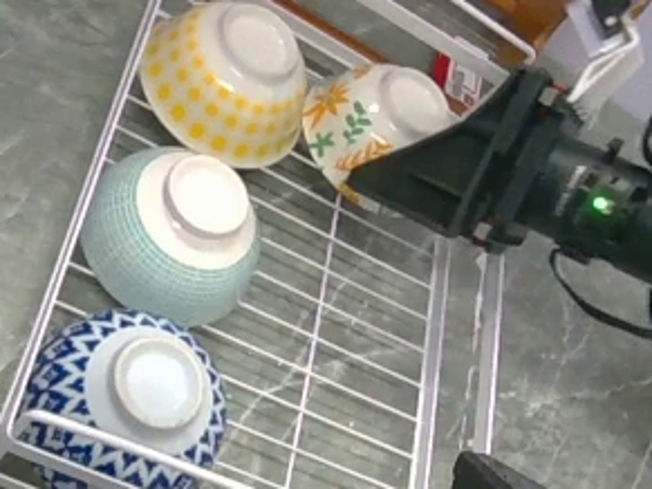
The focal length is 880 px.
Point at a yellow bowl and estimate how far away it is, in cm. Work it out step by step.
Pixel: (222, 72)
Opposite edges: (143, 70), (302, 94)
Apparent span = √((302 - 143)² + (94 - 70)²) = 161 px
Actual span ≈ 10.4 cm
Distance from the camera = focal length × actual span / apparent span = 880 × 10.4 / 161 = 56.8 cm
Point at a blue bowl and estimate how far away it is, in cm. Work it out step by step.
Pixel: (171, 229)
Opposite edges: (91, 207), (255, 260)
Apparent span = √((255 - 91)² + (260 - 207)²) = 172 px
Actual span ≈ 9.9 cm
Distance from the camera = focal length × actual span / apparent span = 880 × 9.9 / 172 = 50.7 cm
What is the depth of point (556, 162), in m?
0.48
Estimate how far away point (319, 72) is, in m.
0.70
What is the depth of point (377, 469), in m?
0.60
